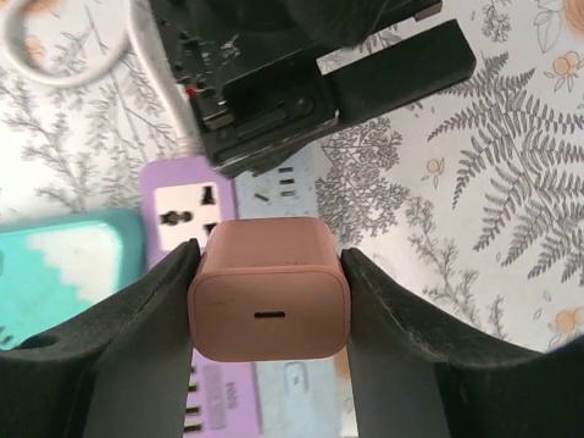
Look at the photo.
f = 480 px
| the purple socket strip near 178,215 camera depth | 10 inches |
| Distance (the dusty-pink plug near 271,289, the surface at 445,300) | 8 inches |
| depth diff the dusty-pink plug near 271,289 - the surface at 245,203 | -5 inches |
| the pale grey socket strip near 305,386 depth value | 10 inches |
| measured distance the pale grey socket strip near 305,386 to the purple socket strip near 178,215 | 4 inches |
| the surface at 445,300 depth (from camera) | 12 inches |
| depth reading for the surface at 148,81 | 11 inches |
